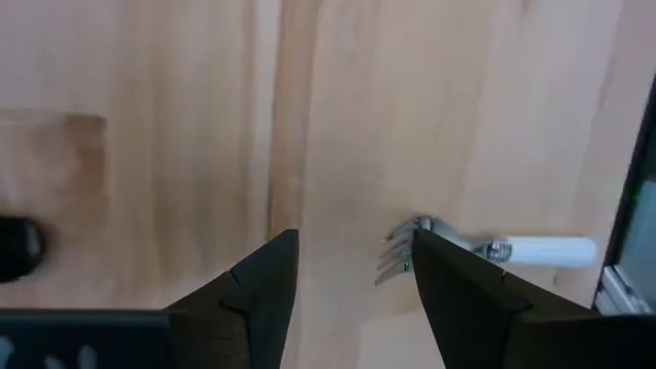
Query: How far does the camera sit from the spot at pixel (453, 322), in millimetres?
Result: 78 mm.
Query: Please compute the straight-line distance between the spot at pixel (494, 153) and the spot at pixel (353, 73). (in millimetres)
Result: 77 mm.
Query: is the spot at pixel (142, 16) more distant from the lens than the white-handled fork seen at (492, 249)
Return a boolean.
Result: False
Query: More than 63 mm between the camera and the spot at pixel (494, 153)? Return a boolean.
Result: True
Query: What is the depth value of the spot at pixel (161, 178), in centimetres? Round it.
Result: 9 cm.
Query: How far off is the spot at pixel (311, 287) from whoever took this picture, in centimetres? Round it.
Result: 12 cm.
